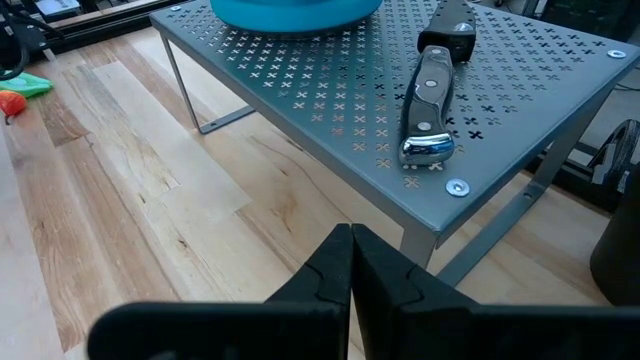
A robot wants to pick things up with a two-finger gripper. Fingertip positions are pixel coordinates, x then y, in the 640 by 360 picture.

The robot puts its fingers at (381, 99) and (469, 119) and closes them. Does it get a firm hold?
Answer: Yes

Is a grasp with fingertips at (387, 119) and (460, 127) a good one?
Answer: Yes

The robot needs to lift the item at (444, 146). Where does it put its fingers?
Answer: [[383, 99], [473, 108]]

